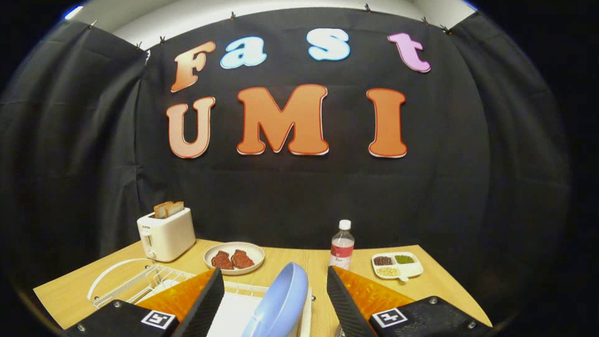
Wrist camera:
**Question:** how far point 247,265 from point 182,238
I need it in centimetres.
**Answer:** That's roughly 25.3 cm.

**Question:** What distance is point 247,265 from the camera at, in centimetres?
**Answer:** That's 49.1 cm.

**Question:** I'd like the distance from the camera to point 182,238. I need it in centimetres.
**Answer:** Around 54.9 cm.

